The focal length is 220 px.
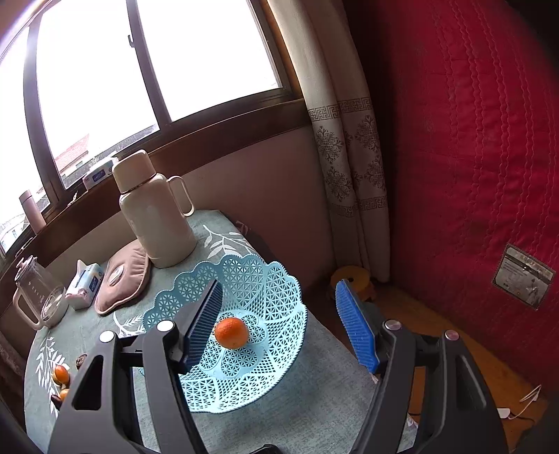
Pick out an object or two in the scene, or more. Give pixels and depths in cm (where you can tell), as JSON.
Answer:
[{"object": "glass jug", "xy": [38, 297]}, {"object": "light blue lattice basket", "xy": [279, 279], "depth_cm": 25.6}]

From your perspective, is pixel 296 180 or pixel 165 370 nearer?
pixel 165 370

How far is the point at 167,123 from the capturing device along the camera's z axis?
0.619 meters

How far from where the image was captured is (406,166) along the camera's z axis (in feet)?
2.294

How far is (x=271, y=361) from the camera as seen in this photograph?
0.652ft

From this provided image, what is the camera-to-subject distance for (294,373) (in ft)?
0.598

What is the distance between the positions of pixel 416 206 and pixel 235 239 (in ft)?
2.321

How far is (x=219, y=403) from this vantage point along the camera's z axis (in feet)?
0.479

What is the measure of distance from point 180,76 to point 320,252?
99.5 cm

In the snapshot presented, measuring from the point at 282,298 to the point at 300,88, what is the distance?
0.813m

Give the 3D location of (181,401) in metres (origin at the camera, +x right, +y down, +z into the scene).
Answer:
(-0.027, 0.049, 0.042)

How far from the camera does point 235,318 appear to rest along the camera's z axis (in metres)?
0.229

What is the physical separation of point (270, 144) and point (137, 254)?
1.852 ft

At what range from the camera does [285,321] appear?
23.0 centimetres

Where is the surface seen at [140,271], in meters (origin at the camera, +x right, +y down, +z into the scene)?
(-0.288, 0.088, 0.381)

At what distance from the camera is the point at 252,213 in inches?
31.13

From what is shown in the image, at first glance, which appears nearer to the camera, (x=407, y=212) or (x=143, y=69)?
(x=143, y=69)

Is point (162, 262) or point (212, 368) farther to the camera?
point (162, 262)
